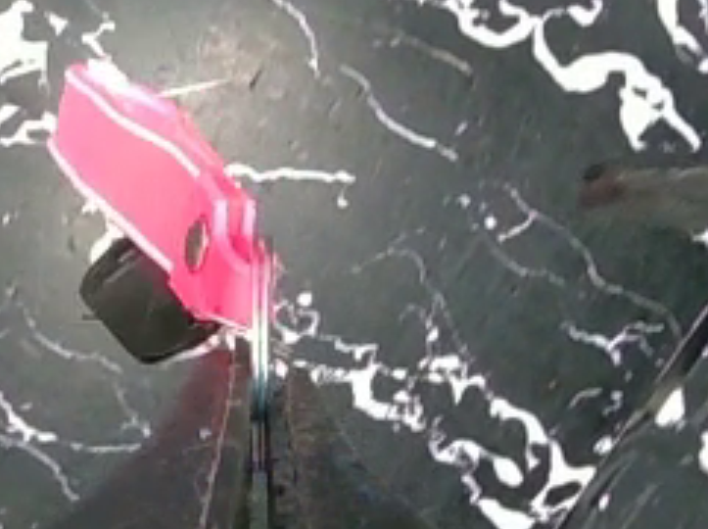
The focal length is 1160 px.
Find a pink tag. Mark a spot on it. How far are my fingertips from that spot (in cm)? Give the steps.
Where the fingertips would meet: pixel (258, 366), depth: about 14.9 cm
Pink tag: pixel (127, 145), depth: about 16.9 cm
Forward = object depth - fingertip depth = 16.9 - 14.9 = 2.0 cm
Right of the fingertips: about -1.9 cm
Down from the fingertips: about -3.0 cm
Total distance = sqrt(forward^2 + right^2 + down^2) = sqrt(2.0^2 + (-1.9)^2 + (-3.0)^2) = 4.1 cm
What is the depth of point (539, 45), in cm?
40.0
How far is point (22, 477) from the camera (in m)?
0.366
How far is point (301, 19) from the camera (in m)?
0.369
